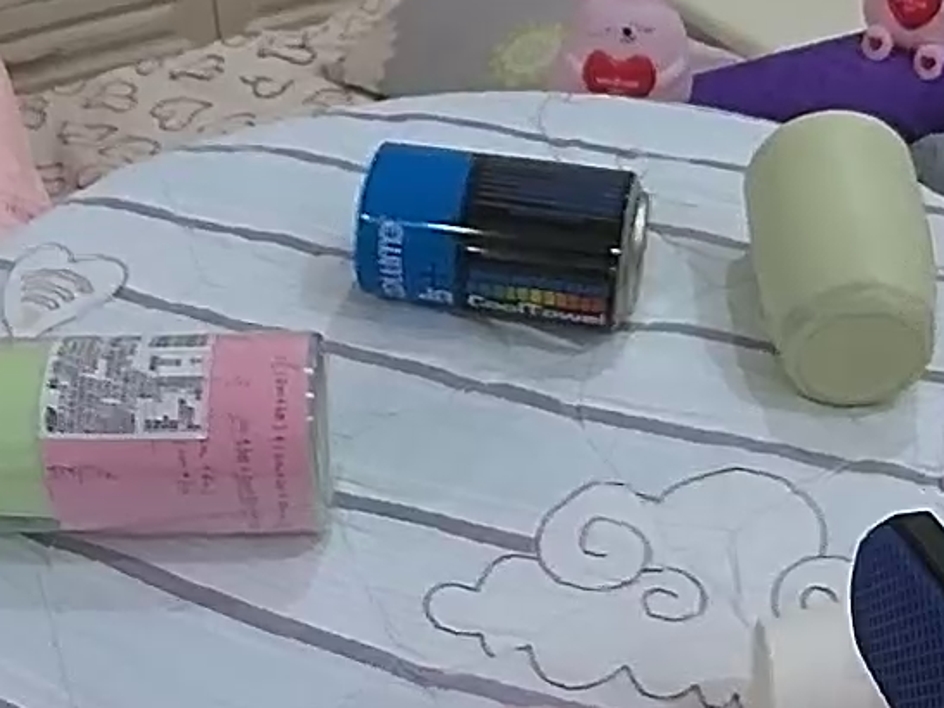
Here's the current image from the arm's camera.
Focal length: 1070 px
1. Depth reading at the blue-black can, in cm? No need to be exact. Just the number.
40
2. the blue-black can, width
Answer in cm. No need to be exact. Just the number.
6
3. What is the true length of the blue-black can, not its size in pixels, in cm? No need to be exact. Just the number.
11
